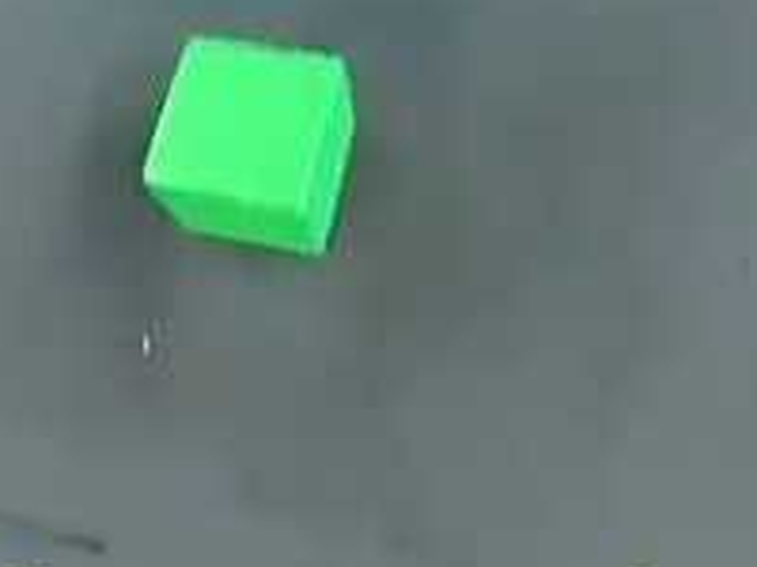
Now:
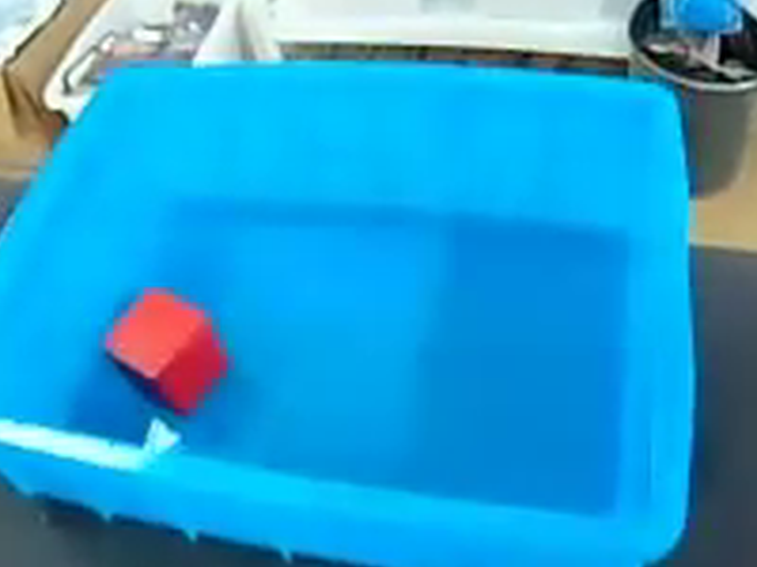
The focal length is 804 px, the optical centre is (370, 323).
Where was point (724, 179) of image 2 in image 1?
out of view
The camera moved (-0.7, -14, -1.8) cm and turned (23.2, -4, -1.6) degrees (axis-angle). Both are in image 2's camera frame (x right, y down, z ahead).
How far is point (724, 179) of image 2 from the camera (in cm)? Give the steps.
Match in image 1: out of view, so can't triangulate
Estimated depth ≈ 121.0 cm
